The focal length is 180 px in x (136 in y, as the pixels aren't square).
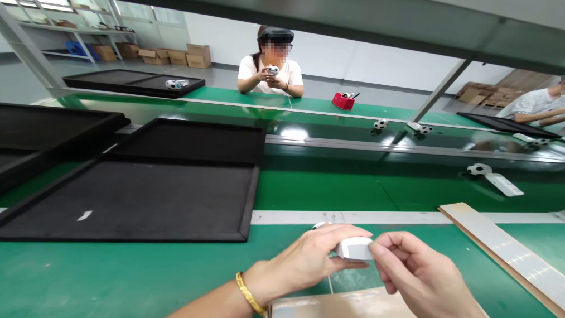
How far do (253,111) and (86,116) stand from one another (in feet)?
2.694

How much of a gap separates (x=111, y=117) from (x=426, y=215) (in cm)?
106.9

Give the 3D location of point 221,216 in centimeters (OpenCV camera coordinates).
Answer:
(-12.9, 16.1, 38.6)

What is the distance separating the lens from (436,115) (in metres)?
1.481

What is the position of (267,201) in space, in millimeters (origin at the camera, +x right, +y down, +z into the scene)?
(-45, 171, 546)

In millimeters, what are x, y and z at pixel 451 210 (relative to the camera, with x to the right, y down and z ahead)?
(476, 194, 474)

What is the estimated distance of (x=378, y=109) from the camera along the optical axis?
1.258 m

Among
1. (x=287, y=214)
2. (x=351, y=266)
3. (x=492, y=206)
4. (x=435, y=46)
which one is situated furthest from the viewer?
(x=435, y=46)

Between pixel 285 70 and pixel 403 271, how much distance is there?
4.676 feet

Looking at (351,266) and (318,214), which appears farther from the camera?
(318,214)

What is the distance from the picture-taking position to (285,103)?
1.322m

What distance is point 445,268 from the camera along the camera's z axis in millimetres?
157

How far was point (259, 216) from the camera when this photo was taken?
16.06 inches

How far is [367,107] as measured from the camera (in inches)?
48.68

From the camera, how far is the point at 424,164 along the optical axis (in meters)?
1.488

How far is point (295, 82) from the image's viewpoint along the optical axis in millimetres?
1244

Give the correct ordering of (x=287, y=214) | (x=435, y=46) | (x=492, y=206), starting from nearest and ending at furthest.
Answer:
(x=287, y=214), (x=492, y=206), (x=435, y=46)

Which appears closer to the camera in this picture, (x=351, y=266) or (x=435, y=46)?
(x=351, y=266)

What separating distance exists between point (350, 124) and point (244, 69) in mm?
889

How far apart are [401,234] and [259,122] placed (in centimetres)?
115.8

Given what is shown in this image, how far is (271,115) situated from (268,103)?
149mm

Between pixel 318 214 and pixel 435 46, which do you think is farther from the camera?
pixel 435 46

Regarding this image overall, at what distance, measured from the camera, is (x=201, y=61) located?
4.639 meters
